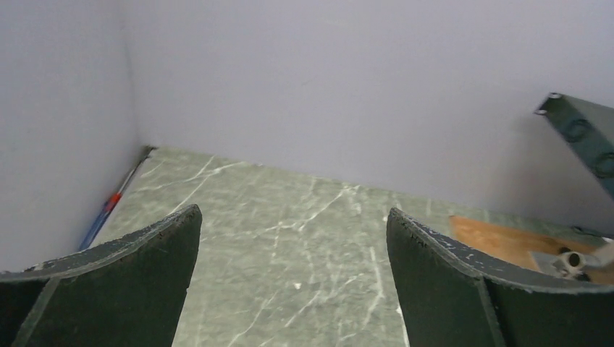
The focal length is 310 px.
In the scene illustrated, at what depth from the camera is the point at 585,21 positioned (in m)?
0.47

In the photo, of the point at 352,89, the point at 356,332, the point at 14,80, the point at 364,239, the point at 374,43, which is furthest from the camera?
the point at 364,239

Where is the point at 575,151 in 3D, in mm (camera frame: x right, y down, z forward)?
(408, -36, 468)

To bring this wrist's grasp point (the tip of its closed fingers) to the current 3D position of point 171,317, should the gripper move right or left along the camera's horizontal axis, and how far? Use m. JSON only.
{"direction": "left", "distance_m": 0.044}

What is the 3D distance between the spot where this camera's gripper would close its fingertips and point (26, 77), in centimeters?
37.6

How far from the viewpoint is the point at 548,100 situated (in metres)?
0.52

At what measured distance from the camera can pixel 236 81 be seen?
1.881 feet

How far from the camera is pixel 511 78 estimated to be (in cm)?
54.0

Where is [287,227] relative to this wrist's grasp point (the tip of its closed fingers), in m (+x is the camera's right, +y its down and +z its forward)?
(-0.029, 0.081, 0.445)

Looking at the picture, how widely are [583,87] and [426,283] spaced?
0.66m

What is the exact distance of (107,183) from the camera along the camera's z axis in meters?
0.57

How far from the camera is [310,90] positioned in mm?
578

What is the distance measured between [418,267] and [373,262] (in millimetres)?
499

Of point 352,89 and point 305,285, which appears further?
point 352,89

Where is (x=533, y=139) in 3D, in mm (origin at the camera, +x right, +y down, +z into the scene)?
(457, -73, 620)

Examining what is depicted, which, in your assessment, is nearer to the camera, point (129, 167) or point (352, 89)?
point (352, 89)

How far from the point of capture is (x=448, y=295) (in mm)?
83

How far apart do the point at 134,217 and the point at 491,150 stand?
0.70m

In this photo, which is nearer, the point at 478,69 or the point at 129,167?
the point at 478,69

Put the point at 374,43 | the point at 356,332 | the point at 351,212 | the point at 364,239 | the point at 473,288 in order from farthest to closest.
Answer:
the point at 351,212 > the point at 364,239 > the point at 374,43 > the point at 356,332 > the point at 473,288

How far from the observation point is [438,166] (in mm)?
681

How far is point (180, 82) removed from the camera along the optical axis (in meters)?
0.58

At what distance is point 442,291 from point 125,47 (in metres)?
0.61

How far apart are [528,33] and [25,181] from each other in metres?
0.74

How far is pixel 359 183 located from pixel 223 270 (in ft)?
1.19

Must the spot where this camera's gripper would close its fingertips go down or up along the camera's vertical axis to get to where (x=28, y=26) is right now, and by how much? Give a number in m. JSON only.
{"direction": "up", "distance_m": 0.175}

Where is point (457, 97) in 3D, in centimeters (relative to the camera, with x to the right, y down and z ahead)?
(27.8, -14.4, 57.1)
